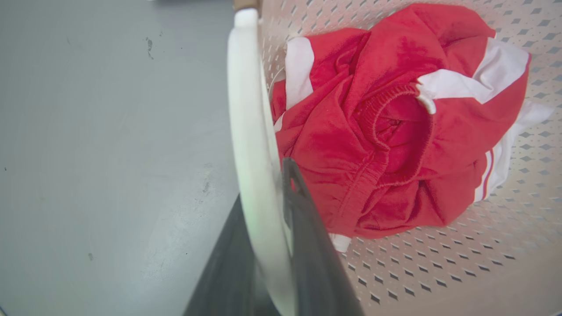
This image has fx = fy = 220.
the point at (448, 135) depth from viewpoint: 196 mm
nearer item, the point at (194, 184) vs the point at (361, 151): the point at (361, 151)
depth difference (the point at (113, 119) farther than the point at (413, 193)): 197 mm
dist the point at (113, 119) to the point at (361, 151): 460 mm
